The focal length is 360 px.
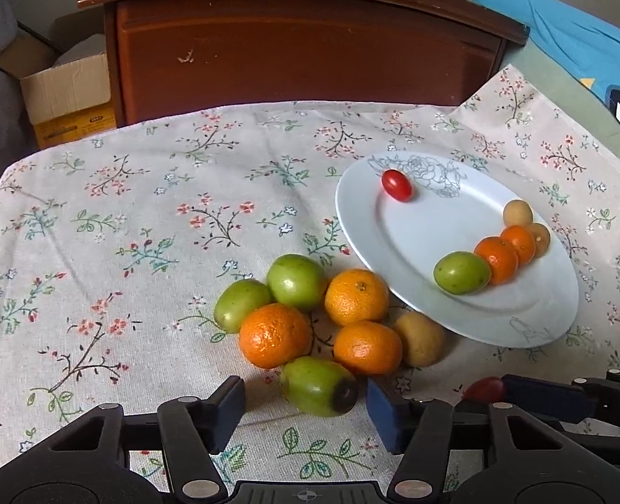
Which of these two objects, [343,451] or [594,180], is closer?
[343,451]

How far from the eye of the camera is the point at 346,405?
0.143 metres

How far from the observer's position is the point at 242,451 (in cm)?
13.9

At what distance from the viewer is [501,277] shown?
21.6cm

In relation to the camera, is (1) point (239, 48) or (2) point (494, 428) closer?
(2) point (494, 428)

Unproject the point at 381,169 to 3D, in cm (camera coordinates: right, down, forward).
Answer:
(5.8, -6.9, 29.1)

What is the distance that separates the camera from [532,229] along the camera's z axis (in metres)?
0.249

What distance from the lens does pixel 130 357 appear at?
164 mm

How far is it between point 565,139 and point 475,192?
0.158 metres

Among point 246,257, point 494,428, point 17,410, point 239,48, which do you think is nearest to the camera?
point 494,428

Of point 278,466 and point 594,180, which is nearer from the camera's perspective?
point 278,466

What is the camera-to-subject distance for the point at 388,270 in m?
0.206

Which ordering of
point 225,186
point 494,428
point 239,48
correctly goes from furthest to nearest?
point 239,48 → point 225,186 → point 494,428

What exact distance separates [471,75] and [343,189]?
0.979ft

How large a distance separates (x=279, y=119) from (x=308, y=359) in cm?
26.0

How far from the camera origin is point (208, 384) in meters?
0.161

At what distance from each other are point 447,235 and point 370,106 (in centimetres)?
21.0

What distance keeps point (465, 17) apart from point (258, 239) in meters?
0.341

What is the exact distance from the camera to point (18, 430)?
12.0 centimetres

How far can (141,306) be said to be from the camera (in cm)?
18.7

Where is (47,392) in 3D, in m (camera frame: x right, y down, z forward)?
(-0.135, 0.067, 0.140)

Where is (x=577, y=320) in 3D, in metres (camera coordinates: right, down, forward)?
(0.209, 0.046, 0.224)

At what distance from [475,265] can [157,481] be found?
0.672 ft
